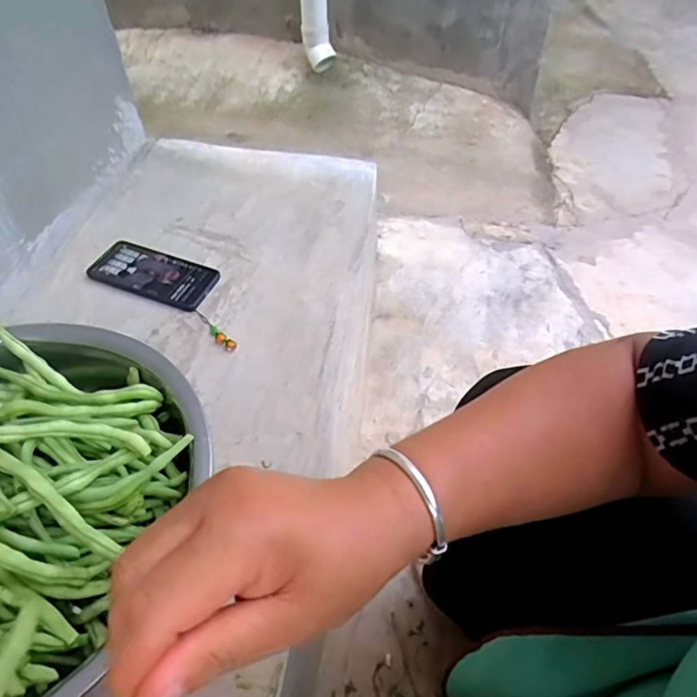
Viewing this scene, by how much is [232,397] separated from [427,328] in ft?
1.761

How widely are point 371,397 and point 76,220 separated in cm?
54.4

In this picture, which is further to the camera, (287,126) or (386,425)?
(287,126)

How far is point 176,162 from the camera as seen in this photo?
0.929 metres

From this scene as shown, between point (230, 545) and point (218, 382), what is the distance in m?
0.442

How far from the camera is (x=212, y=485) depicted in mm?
197

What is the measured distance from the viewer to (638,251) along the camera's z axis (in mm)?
1375

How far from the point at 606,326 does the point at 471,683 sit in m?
0.859

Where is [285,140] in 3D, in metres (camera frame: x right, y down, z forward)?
(-0.192, -0.638, 1.582)

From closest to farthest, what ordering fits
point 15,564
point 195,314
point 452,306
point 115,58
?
point 15,564
point 195,314
point 115,58
point 452,306

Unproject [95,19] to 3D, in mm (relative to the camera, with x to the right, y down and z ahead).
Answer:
(-377, -491, 770)

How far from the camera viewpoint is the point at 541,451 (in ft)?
0.898

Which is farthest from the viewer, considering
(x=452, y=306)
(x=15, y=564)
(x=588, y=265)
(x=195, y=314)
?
(x=588, y=265)

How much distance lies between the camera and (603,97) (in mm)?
1996

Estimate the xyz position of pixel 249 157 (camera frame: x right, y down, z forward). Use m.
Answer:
(-0.181, -0.350, 0.946)

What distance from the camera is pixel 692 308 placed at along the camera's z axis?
1214 millimetres

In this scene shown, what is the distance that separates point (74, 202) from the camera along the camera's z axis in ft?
2.522

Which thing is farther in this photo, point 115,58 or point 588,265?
point 588,265

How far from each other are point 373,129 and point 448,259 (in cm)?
70.3

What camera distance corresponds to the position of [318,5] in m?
1.613

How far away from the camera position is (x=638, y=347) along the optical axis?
11.88 inches

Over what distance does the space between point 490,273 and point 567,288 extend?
174mm

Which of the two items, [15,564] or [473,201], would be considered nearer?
[15,564]
